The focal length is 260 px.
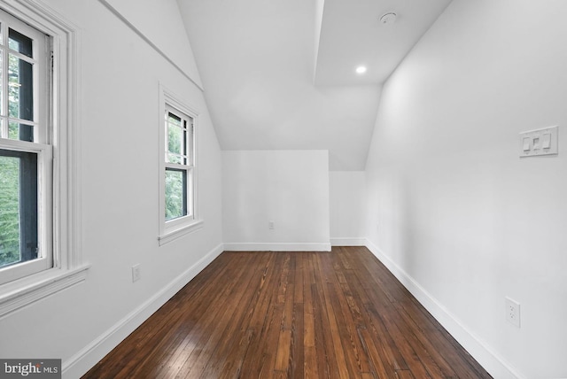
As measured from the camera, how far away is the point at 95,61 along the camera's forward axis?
1.61 metres

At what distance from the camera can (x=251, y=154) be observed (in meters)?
4.17

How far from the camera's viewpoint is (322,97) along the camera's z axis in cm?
349

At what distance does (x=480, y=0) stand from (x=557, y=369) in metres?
1.98

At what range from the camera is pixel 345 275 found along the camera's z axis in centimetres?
302

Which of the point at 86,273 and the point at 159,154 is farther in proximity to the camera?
the point at 159,154

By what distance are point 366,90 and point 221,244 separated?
10.2 ft

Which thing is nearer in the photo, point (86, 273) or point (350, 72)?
point (86, 273)

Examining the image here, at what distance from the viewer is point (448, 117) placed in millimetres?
1888

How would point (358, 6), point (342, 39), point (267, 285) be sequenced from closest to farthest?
point (358, 6) < point (342, 39) < point (267, 285)

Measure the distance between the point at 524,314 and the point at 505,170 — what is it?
744 millimetres

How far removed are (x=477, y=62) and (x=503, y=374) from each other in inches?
70.5

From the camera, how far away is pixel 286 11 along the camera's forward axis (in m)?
2.69

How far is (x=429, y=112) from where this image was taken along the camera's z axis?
2148 millimetres

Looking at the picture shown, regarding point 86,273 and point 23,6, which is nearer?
point 23,6

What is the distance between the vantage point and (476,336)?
1.61 metres

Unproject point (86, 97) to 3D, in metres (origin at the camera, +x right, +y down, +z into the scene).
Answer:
(-1.19, -0.55, 1.54)

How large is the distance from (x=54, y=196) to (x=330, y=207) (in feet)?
12.2

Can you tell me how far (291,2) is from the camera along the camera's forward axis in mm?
2621

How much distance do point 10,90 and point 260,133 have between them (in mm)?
2881

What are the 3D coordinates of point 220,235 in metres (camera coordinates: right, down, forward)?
(-1.00, 0.72, 4.06)

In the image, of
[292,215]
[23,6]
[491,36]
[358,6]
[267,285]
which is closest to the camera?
[23,6]

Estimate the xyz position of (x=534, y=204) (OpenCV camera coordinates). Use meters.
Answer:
(1.20, 0.07, 1.23)
